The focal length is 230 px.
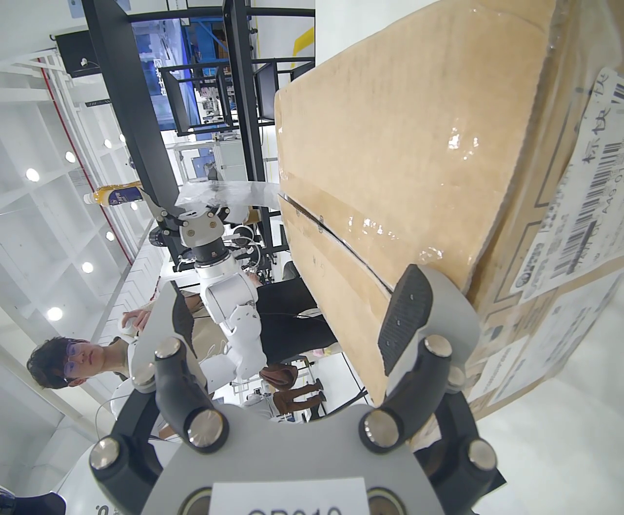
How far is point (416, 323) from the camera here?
8.1 centimetres

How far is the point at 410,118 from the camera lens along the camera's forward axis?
0.092 meters

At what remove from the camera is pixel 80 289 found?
4.079 metres

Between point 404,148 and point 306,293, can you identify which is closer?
point 404,148

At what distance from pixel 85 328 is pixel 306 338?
514.2 cm

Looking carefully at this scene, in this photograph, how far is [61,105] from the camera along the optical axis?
344.6 centimetres

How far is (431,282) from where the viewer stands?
8.6cm

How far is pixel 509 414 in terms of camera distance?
0.800ft

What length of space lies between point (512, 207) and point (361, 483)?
8.2cm

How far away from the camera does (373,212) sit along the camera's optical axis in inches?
5.20

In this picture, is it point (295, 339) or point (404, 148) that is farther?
point (295, 339)

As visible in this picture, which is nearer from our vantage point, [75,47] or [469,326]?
[469,326]

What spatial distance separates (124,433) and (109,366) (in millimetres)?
1164

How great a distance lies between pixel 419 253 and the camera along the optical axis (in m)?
0.105

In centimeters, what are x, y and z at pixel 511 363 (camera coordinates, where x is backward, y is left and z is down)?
(-13.2, -11.9, 6.1)

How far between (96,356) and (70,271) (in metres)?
4.531

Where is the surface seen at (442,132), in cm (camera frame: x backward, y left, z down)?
(-8.0, -4.8, -4.4)

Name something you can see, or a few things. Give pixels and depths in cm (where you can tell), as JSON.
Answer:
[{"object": "box", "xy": [390, 145], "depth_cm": 10.6}, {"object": "shipping label", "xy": [584, 204]}]
